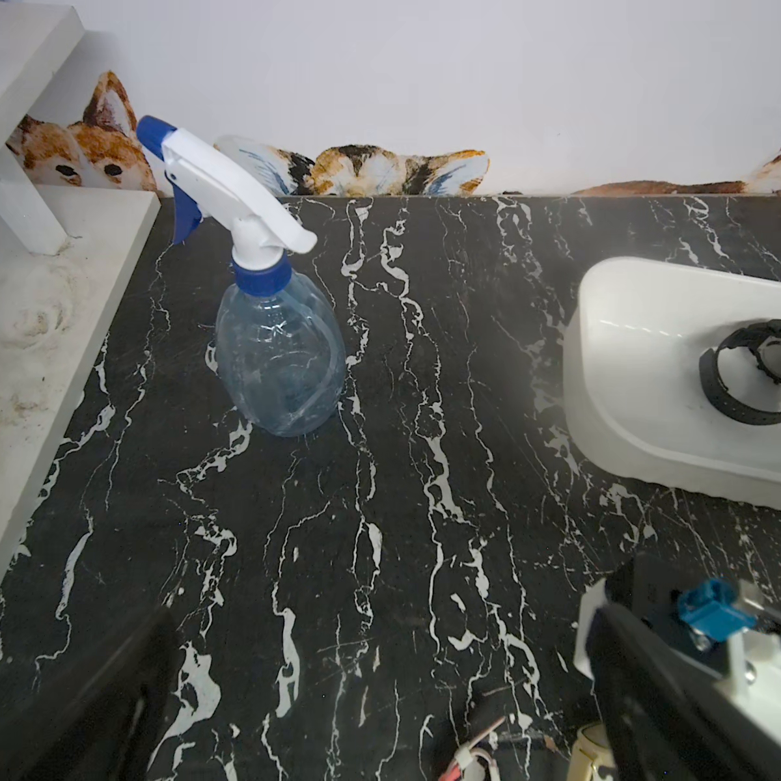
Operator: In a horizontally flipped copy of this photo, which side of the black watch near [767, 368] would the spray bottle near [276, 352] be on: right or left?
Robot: right
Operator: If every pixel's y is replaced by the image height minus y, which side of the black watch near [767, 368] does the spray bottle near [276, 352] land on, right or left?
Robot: left
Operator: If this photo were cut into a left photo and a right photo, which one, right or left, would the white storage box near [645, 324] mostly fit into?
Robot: right
